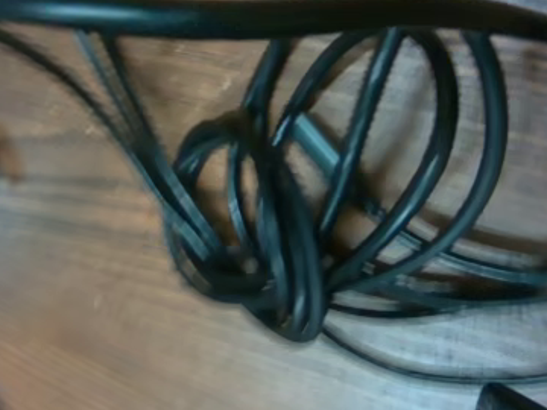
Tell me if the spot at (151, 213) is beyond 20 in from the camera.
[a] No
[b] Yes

[a] No

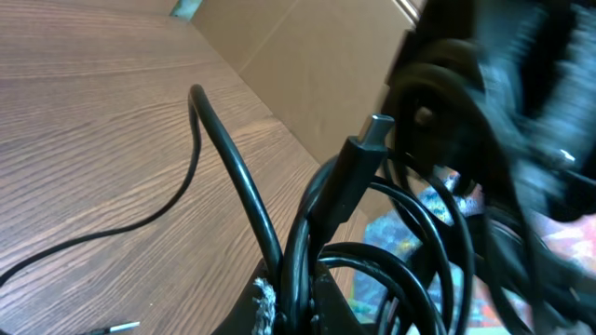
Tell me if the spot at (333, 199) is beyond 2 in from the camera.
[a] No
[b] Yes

[b] Yes

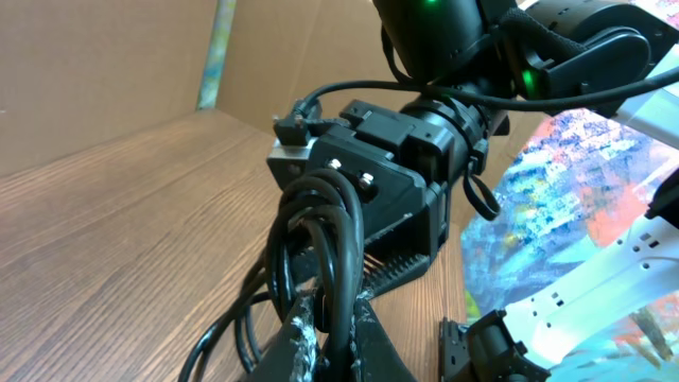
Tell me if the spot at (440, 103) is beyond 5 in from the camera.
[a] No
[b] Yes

[b] Yes

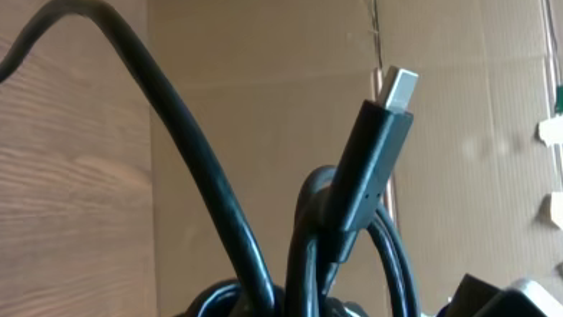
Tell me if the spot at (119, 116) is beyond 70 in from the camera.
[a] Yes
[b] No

[b] No

